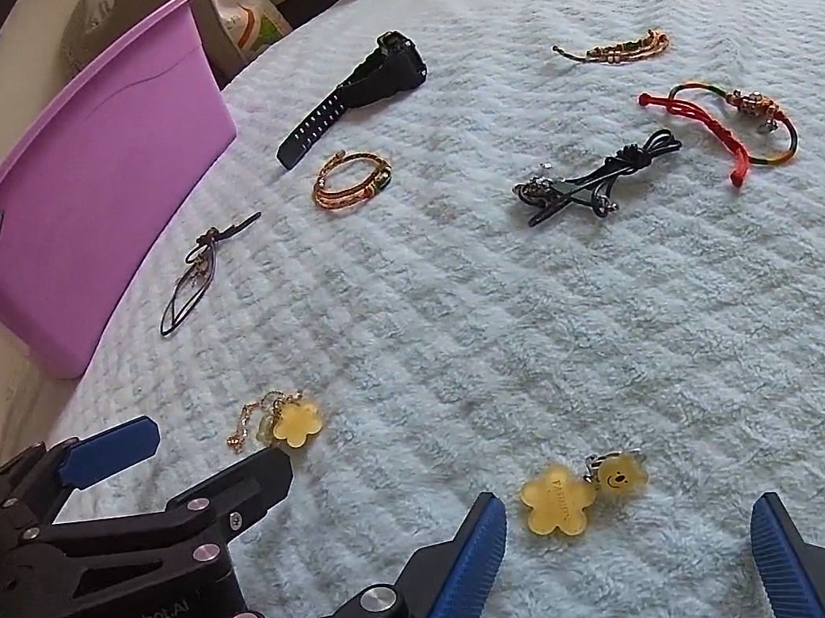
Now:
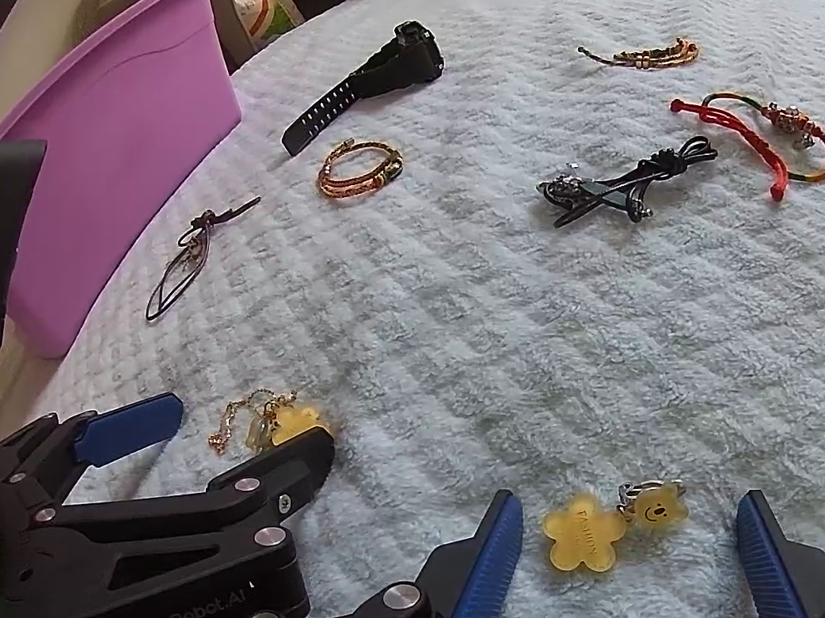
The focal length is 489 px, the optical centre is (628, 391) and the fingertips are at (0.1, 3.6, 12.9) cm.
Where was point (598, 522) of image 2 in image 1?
[571, 490]
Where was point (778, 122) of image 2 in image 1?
[743, 108]
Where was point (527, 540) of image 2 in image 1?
[508, 508]
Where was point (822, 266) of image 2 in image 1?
[779, 246]
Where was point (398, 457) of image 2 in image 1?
[395, 443]
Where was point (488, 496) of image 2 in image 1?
[472, 471]
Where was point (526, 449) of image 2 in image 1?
[504, 426]
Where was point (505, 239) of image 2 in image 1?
[485, 240]
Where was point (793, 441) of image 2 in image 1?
[749, 408]
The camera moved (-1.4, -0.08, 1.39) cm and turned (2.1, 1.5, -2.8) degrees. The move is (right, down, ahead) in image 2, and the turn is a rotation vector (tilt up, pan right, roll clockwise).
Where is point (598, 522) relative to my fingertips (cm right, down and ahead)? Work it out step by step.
Same point in image 1: (571, 490)
Lens distortion: small
With the camera's turn undone = (571, 490) rotated by (-2.1, -1.5, 2.8) degrees = (552, 506)
Shift in x = 552 - 598 = -46 px
Pixels from centre = 552 - 628 = -76 px
Depth = (focal length · move right - pixels from centre · move ahead) / shift = (489 · (-1.4) - (-76) · 1.39) / (-46) = (-684.6 - (-105.64)) / (-46) = -578.96 / (-46) = 12.6 cm
Right of the camera = (x - centre x) · depth / focal length = (598 - 628) · 12.6 / 489 = -0.8 cm
Down from the camera = (y - centre y) · depth / focal length = (522 - 391) · 12.6 / 489 = 3.4 cm
From the fingertips = (right, down, depth) - fingertips = (-0.8, 3.4, 12.6) - (0.1, 3.6, 12.9) = (-0.9, -0.2, -0.3) cm
Between the fingers? yes
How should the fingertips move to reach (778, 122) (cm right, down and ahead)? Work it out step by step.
Same point in image 1: (743, 108)
Lens distortion: too large to triangulate
Estimated depth ≈ 20.0 cm
Right of the camera ≈ 7.2 cm
Down from the camera ≈ -12.9 cm
From the fingertips = (right, down, depth) - fingertips = (7.2, -12.9, 20.0) - (0.1, 3.6, 12.9) = (7.1, -16.5, 7.1) cm
Between the fingers? no
